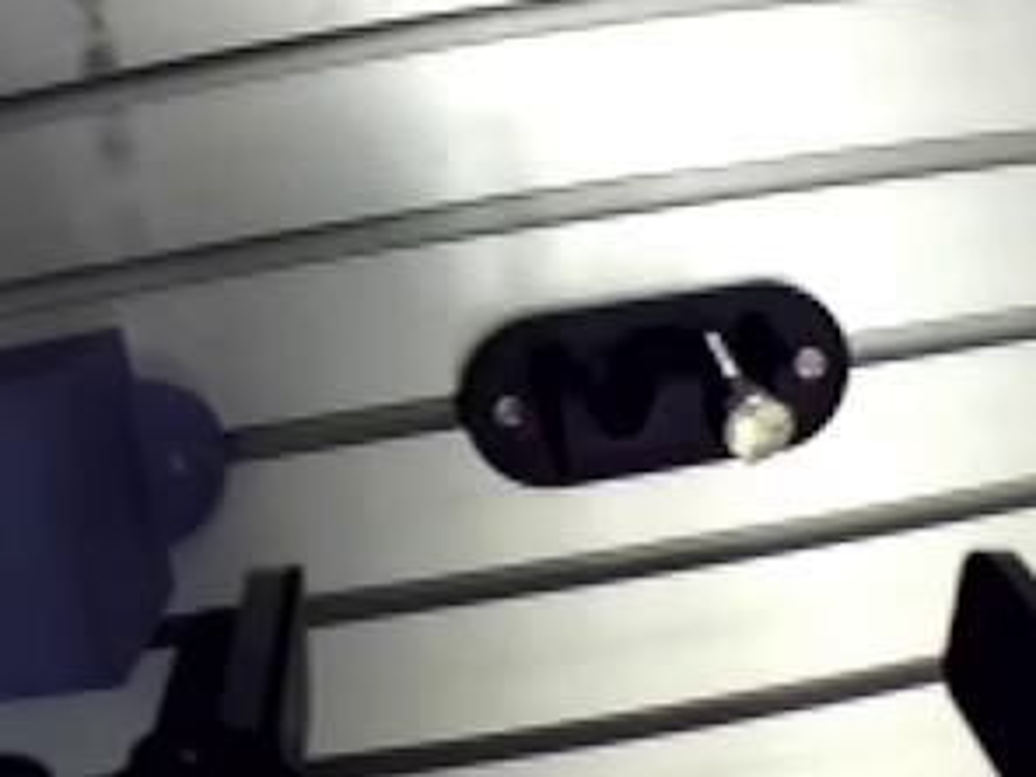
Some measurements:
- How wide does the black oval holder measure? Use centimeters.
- around 4.5 centimeters
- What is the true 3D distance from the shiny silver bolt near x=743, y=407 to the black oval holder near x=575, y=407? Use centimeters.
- around 5.1 centimeters
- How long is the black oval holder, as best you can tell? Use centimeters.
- around 10.6 centimeters
